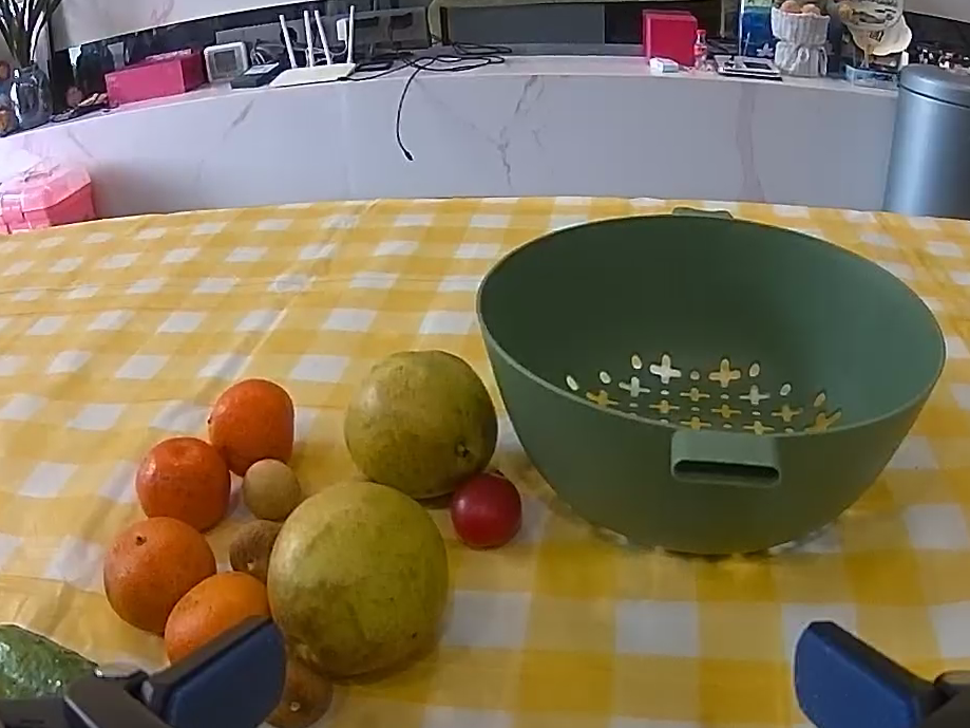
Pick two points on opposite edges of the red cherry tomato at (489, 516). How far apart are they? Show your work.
Physical span ≈ 3.1 cm
Opposite edges: (470, 477), (503, 545)
Span in pixels = √((503 − 470)² + (545 − 477)²) = 76 px
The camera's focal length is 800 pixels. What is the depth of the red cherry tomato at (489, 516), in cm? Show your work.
Distance from the camera = focal length × physical span ÷ span in pixels = 800 × 3.1 ÷ 76 = 32.6 cm
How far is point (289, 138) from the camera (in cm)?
177.6
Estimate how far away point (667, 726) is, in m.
0.254
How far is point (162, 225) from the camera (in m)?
0.662
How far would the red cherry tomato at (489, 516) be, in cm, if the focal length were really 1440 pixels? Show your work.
Distance from the camera = focal length × physical span ÷ span in pixels = 1440 × 3.1 ÷ 76 = 58.7 cm
